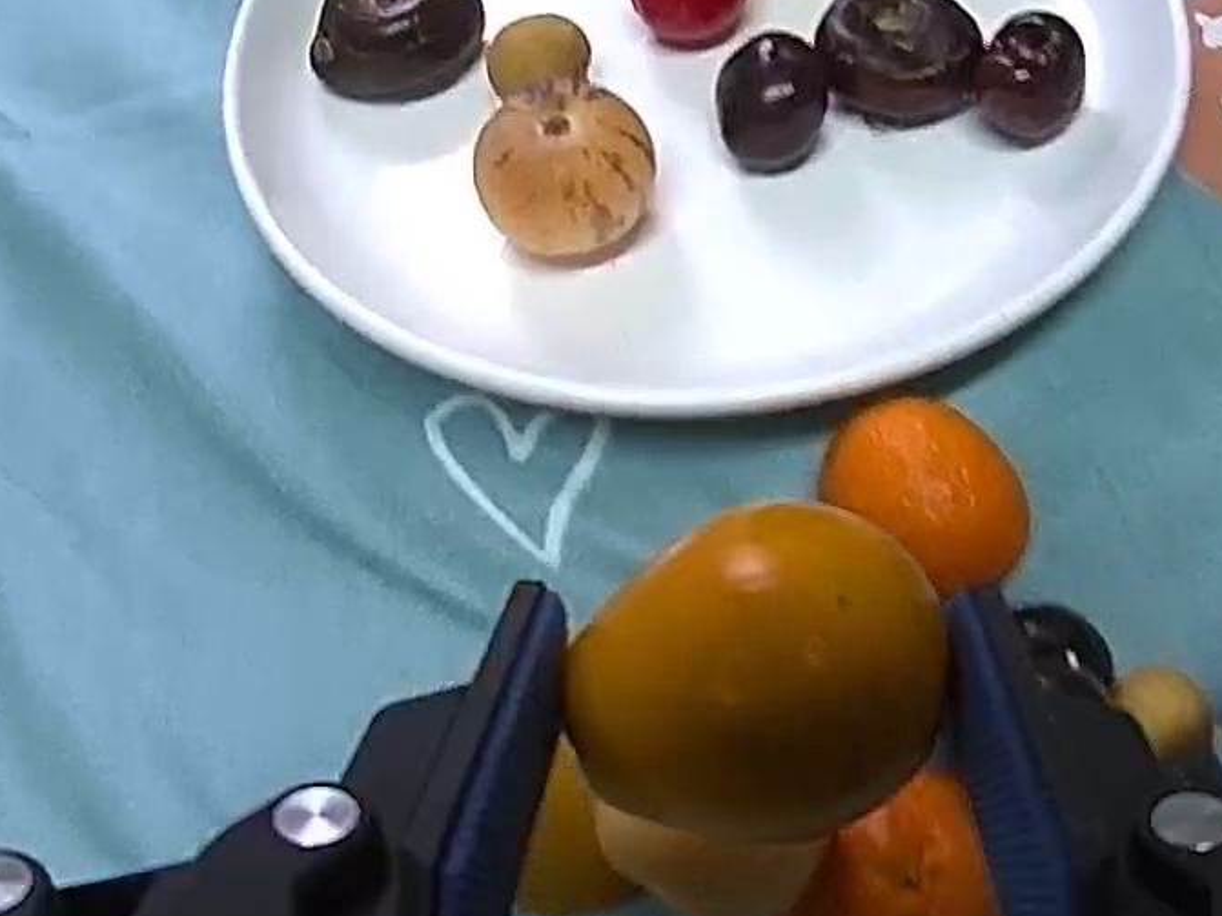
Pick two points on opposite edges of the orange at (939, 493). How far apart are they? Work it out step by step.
Physical span ≈ 4.3 cm
Edges: (846, 420), (1021, 558)
Span in the image = √((1021 - 846)² + (558 - 420)²) = 223 px
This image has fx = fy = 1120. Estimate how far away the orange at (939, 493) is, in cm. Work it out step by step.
Distance = focal length · physical span / span in the image = 1120 · 4.3 / 223 = 21.6 cm
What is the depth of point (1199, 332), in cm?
25.9
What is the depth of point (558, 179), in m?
0.239
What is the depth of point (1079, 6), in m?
0.300
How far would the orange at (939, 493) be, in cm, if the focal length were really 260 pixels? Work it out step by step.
Distance = focal length · physical span / span in the image = 260 · 4.3 / 223 = 5.0 cm
